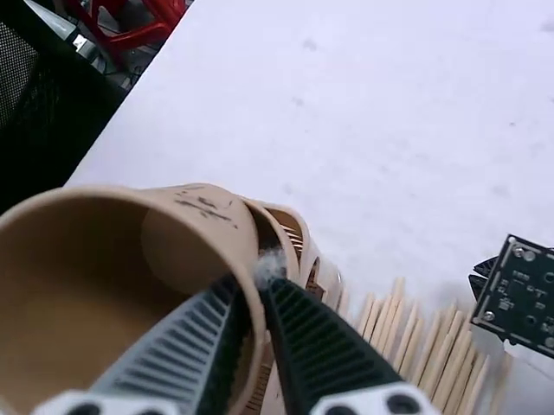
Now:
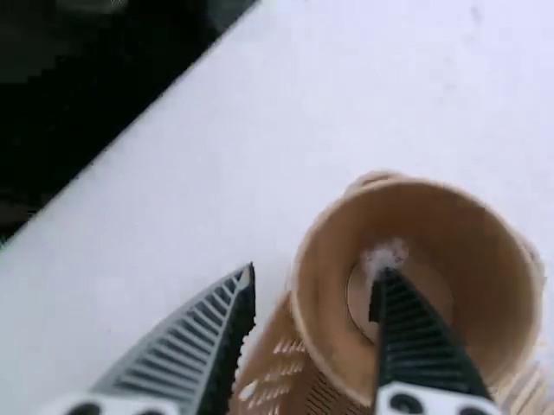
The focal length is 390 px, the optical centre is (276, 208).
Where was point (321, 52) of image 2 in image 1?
[195, 116]
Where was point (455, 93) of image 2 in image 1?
[301, 121]
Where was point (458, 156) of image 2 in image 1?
[314, 168]
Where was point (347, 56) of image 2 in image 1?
[215, 114]
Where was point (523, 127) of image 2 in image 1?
[356, 133]
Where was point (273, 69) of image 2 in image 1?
[161, 139]
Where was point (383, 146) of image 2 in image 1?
[259, 176]
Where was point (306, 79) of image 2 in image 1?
[189, 139]
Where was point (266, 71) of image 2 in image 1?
[156, 142]
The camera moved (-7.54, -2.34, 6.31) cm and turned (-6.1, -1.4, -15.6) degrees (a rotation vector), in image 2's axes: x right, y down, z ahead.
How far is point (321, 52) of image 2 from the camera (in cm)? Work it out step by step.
Same point in image 1: (195, 116)
Lens distortion: small
Without the rotation = (195, 116) rotated by (6.1, 1.4, 15.6) degrees = (236, 54)
Disparity in x = 236 - 321 = -85 px
Pixels from centre = 236 - 276 = -40 px
Depth = (focal length · move right - pixels from centre · move ahead) / disparity = (390 · (-7.54) - (-40) · 6.31) / (-85) = (-2940.6 - (-252.4)) / (-85) = -2688.2 / (-85) = 31.6 cm
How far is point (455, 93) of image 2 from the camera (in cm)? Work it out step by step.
Same point in image 1: (301, 121)
Lens distortion: small
Without the rotation = (301, 121) rotated by (6.1, 1.4, 15.6) degrees = (340, 88)
Disparity in x = 340 - 455 = -115 px
Pixels from centre = 340 - 276 = 64 px
Depth = (focal length · move right - pixels from centre · move ahead) / disparity = (390 · (-7.54) - 64 · 6.31) / (-115) = (-2940.6 - 403.84) / (-115) = -3344.44 / (-115) = 29.1 cm
